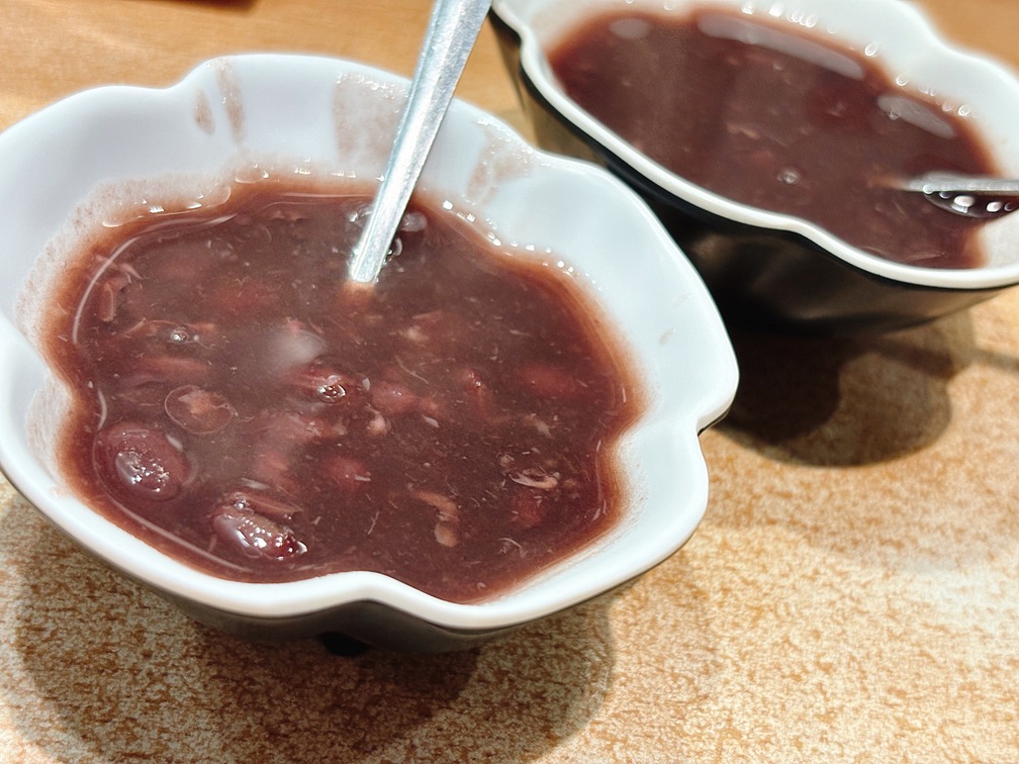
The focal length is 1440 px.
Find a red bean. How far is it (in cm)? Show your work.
Position in the image: (140, 462)
Opposite edges: (95, 442), (185, 482)
Size in pixels = √((185 - 95)² + (482 - 442)²) = 98 px
Real size ≈ 1.4 cm
Distance from the camera = focal length · real size / size in pixels = 1440 · 1.4 / 98 = 20.6 cm
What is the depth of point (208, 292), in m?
0.233
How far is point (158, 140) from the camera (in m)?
0.240
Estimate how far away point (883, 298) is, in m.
0.252
